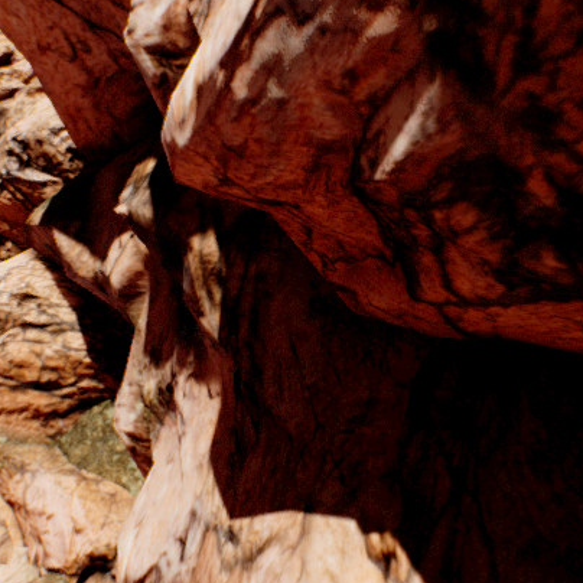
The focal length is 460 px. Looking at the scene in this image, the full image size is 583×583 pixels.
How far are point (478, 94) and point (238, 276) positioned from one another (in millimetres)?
9497

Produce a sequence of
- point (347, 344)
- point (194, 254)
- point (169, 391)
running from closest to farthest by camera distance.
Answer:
point (347, 344), point (194, 254), point (169, 391)

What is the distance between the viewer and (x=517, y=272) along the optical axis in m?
5.16

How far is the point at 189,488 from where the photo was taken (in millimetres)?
14733

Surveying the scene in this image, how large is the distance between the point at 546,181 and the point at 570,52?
1.19 metres

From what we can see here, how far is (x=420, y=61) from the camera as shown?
186 inches

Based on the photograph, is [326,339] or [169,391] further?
[169,391]

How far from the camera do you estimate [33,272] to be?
29.8 meters

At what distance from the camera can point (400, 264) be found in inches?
297

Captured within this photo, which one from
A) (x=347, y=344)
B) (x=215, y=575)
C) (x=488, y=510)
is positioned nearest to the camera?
(x=488, y=510)

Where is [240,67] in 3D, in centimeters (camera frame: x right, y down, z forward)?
(-68, -305, 603)

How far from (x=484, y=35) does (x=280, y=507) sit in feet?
32.0

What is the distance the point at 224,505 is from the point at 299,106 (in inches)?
419

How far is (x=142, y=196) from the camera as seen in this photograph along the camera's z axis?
1571 centimetres

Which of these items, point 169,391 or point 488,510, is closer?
point 488,510

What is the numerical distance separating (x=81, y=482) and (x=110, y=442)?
7.61 feet

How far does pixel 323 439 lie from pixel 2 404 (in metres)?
24.9

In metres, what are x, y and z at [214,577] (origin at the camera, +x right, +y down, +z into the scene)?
(-1.72, 6.52, 11.55)

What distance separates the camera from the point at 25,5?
69.4 feet

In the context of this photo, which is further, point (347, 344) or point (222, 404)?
point (222, 404)

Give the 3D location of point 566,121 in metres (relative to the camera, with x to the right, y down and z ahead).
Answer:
(2.46, -1.52, 3.83)

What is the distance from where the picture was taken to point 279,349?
12092mm

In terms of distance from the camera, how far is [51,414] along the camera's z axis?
29.0 metres
